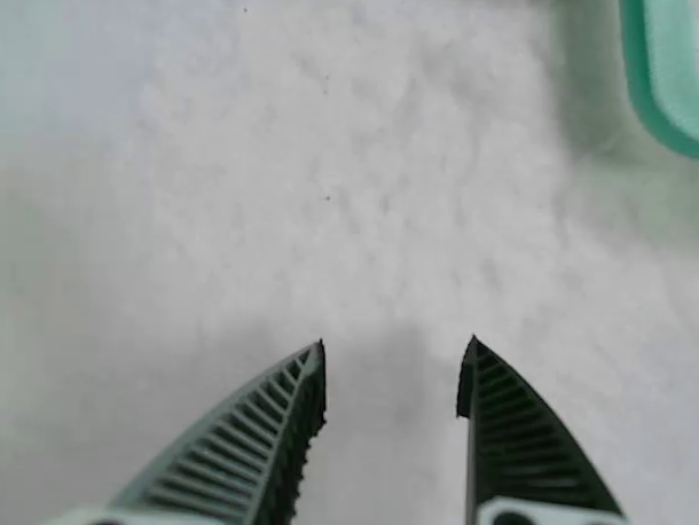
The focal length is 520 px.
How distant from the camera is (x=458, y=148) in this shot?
142 mm

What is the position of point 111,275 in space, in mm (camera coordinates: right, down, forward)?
(-66, 4, 144)

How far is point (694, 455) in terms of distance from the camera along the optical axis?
0.435 ft

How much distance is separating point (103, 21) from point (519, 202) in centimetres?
12.9

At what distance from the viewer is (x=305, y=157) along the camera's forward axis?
144 millimetres

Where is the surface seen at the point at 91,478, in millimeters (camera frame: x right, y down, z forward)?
(-69, 57, 139)

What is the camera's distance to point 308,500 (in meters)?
0.136

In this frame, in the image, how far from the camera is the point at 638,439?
133 mm

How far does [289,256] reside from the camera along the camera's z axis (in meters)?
0.139

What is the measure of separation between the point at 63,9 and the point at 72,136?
0.128 ft

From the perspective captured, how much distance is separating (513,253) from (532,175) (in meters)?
0.022

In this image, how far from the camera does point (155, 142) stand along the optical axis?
147 millimetres

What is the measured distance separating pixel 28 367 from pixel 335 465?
0.283 ft

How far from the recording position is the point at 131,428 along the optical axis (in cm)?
14.1

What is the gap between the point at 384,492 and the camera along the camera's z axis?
0.135 meters

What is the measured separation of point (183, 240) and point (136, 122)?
37 mm

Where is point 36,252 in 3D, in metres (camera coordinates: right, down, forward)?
(-0.088, -0.003, 0.146)

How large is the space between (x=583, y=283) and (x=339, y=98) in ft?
0.270
